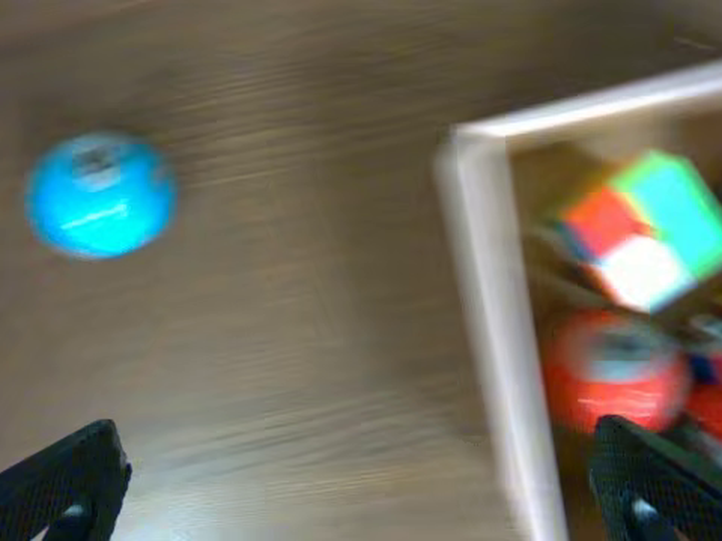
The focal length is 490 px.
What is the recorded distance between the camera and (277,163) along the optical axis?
27.2 centimetres

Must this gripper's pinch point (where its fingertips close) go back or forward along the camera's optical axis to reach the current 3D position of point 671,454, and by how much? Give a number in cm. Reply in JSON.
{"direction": "back", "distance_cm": 2.2}

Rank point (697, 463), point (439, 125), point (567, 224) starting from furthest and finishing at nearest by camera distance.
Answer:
point (439, 125)
point (567, 224)
point (697, 463)

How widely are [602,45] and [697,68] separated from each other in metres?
0.05

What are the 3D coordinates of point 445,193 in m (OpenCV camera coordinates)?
(0.046, -0.042, 0.266)

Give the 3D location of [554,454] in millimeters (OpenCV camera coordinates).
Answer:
(108, 103, 271)

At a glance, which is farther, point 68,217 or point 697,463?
point 68,217

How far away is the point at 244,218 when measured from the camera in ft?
0.91

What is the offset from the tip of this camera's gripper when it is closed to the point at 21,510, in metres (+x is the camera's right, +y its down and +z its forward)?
(-0.047, 0.000, -0.028)

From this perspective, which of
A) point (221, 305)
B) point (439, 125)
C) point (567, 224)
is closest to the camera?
point (567, 224)

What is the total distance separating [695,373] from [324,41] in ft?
0.83

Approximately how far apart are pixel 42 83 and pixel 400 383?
269 mm

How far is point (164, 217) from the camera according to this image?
0.25 m

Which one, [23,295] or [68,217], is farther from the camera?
[23,295]

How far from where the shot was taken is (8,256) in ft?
0.96

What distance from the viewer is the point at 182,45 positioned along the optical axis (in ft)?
0.89

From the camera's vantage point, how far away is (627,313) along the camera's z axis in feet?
0.73

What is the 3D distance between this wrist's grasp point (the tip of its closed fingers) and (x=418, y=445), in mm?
200

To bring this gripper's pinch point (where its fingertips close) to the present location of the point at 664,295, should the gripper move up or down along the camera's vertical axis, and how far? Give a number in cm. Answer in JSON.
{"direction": "up", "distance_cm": 2.3}

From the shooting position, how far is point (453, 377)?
27.5 centimetres

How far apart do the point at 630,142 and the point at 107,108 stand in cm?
28.8

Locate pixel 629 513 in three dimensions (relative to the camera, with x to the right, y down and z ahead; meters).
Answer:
(0.046, 0.042, 0.083)

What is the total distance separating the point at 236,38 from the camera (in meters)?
0.27

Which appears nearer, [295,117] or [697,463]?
[697,463]

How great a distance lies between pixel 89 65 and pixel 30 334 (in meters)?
0.16

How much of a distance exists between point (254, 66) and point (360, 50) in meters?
0.06

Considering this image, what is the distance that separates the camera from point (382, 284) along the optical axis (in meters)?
0.27
